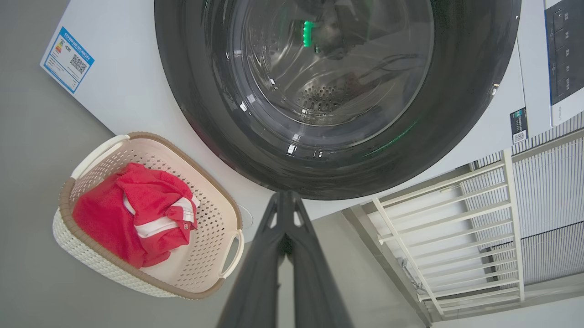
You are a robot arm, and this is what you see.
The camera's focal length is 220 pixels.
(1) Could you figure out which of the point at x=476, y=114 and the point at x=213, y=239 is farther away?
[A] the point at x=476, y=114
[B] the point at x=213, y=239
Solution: B
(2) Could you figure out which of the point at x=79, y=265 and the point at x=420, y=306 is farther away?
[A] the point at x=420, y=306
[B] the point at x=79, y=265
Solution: A
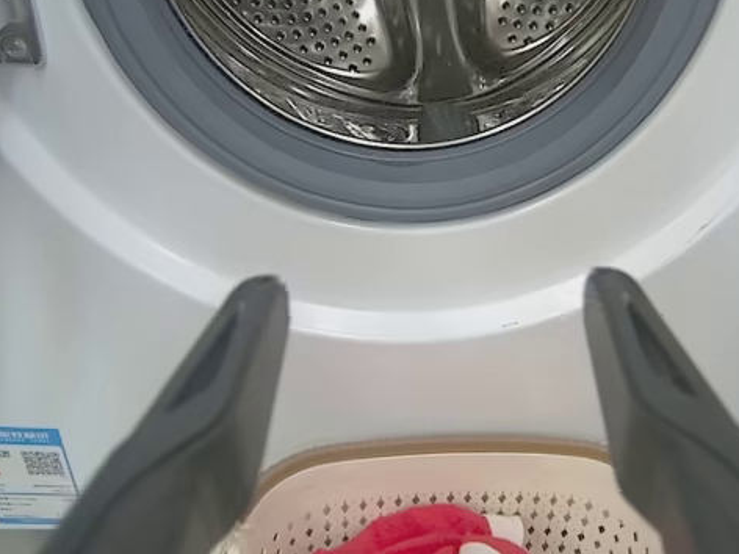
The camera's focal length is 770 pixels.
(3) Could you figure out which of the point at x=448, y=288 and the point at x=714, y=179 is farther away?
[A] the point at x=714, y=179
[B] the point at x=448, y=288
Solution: B
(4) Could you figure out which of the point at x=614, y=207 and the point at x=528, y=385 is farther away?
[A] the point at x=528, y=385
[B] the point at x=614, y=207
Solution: A
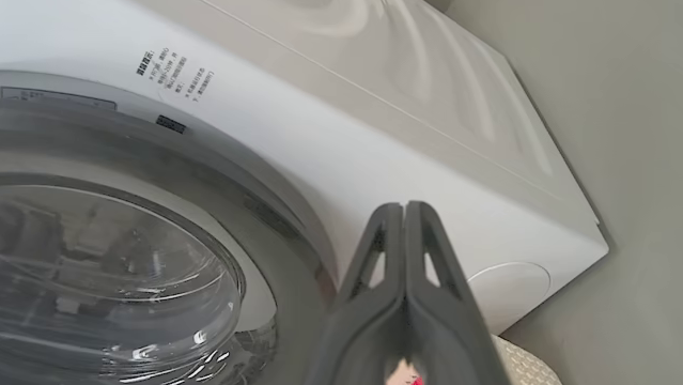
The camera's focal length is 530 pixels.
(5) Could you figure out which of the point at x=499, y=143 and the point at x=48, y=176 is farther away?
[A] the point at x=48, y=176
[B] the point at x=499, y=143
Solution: B
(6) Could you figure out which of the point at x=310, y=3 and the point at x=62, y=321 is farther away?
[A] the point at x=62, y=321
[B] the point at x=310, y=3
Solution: A
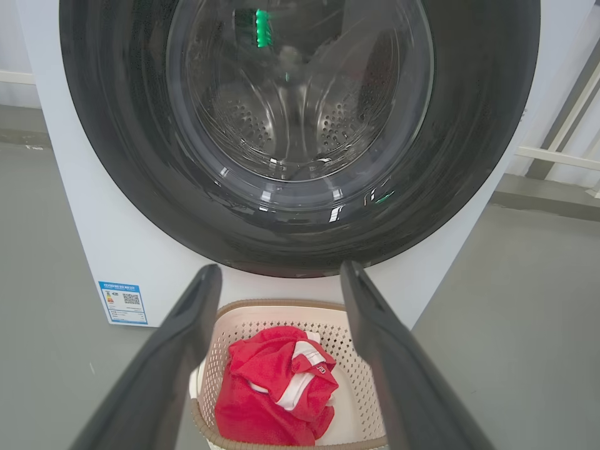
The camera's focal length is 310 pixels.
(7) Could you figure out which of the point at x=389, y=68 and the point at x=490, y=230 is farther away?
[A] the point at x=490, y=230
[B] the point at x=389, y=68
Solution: A
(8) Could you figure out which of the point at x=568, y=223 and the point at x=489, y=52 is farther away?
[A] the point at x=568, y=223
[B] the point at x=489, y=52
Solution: A
